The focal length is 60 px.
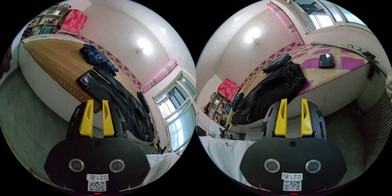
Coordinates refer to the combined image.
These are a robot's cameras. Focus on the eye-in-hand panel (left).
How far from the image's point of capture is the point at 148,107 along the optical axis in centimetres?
81.8

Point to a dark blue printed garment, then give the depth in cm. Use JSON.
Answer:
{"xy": [95, 57], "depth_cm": 40.1}

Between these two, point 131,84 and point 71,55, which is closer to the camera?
point 71,55

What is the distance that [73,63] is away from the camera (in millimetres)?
269

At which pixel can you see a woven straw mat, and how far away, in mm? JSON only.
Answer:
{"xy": [57, 59], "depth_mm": 208}

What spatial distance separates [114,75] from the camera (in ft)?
1.996

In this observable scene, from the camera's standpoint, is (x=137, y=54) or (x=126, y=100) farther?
(x=137, y=54)

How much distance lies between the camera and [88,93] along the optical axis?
8.64 inches

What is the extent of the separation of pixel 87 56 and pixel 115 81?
32.6 cm

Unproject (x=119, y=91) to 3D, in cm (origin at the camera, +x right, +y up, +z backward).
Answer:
(15.6, 6.6, -43.1)

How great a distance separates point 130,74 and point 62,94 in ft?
8.583

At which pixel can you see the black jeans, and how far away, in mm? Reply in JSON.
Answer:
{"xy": [114, 95], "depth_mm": 313}

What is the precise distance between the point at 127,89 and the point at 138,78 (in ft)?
7.135

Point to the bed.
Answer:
(51,90)

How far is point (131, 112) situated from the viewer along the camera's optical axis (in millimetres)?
369

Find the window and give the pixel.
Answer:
(180, 114)

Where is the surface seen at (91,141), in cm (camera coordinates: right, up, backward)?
(-0.8, -4.1, -4.8)

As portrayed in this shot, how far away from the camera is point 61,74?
0.196 m

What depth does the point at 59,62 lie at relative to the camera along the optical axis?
0.204m

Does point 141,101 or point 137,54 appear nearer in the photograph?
point 141,101

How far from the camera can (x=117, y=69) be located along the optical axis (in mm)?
582

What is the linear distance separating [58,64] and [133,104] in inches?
25.10
